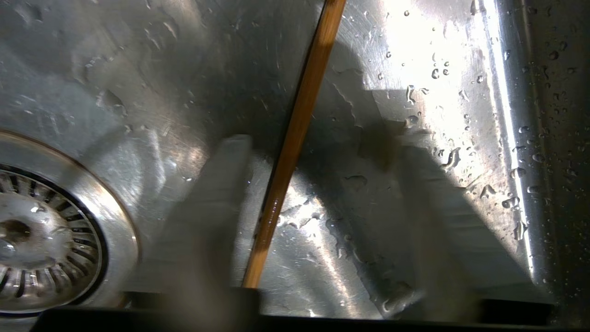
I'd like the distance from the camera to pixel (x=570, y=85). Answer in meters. The depth is 0.113 m.
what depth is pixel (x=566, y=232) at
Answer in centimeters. That's 14.7 cm.
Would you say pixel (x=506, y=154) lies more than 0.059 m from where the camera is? yes
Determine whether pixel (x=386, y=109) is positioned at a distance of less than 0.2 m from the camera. yes
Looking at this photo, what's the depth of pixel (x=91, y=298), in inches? I'd estimate 6.0 in.
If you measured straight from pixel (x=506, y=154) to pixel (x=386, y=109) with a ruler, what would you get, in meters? My estimate is 0.067 m.
